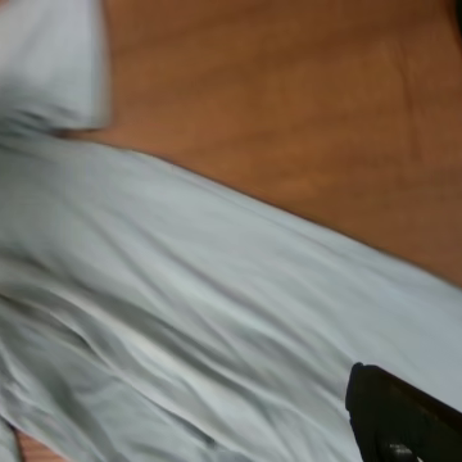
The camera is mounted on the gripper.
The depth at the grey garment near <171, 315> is 339 mm.
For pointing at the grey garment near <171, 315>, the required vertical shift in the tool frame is down.
